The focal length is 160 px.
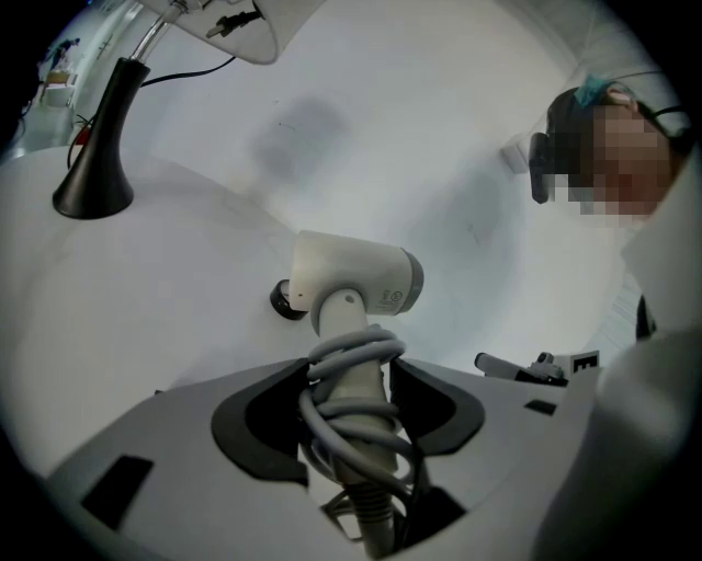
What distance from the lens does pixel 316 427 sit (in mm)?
60

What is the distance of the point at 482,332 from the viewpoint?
1.582 ft

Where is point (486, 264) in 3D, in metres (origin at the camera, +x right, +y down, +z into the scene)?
(0.386, -0.043, 0.399)

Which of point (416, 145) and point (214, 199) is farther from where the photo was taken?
point (416, 145)

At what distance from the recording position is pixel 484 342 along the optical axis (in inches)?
19.66

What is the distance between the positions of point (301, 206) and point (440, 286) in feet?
1.357

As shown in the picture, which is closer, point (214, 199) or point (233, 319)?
point (233, 319)

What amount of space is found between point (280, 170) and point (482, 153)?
50.7 cm

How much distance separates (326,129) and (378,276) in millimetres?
391

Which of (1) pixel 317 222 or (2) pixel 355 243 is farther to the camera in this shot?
(1) pixel 317 222

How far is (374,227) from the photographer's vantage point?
0.376 m

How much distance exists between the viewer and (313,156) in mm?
321

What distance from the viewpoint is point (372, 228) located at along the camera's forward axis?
37.8cm

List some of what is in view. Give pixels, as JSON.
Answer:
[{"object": "grey cord", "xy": [353, 408]}]

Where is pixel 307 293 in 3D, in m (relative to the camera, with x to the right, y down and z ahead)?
(-0.031, 0.010, 0.115)

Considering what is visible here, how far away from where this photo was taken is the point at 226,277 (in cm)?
16.4

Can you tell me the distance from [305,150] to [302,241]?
345mm

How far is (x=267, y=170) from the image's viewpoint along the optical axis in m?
0.330
